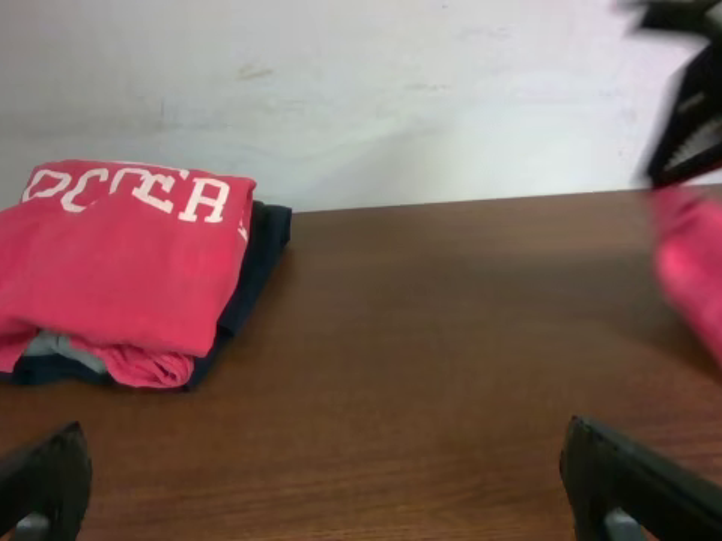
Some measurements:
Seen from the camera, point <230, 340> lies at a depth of 0.399 meters.
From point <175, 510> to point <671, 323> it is 0.396 meters.
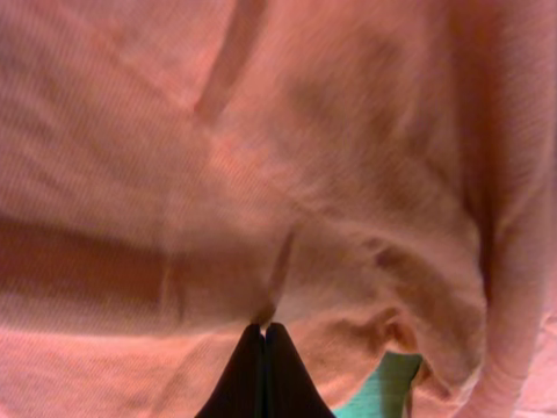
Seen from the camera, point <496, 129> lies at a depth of 0.099 meters.
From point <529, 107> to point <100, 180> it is 0.104 meters.
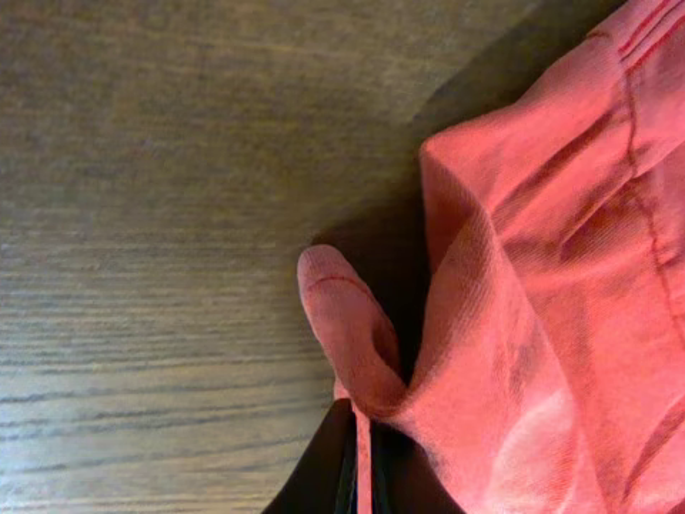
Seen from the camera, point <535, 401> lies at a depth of 0.136 meters.
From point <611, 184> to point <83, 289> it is 0.148 meters.
